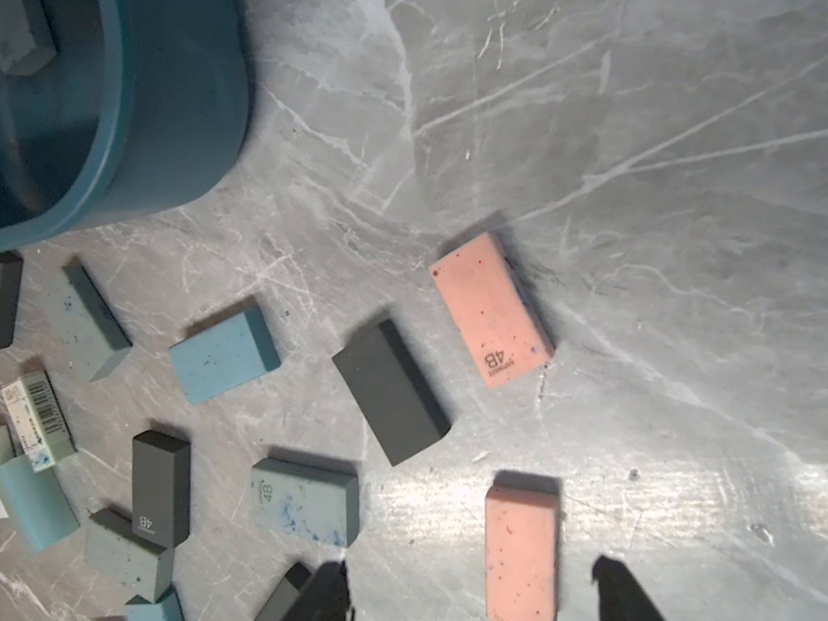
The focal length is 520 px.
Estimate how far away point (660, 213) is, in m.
0.161
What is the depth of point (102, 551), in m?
0.249
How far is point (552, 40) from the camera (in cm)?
16.4
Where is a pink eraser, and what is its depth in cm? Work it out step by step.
Position in the image: (521, 550)
Opposite edges: (484, 551), (558, 554)
Size in the image = sqrt((558 - 484)**2 + (554 - 551)**2) = 74 px
True size ~ 2.6 cm
Depth = focal length * true size / size in the image = 520 * 2.6 / 74 = 18.3 cm
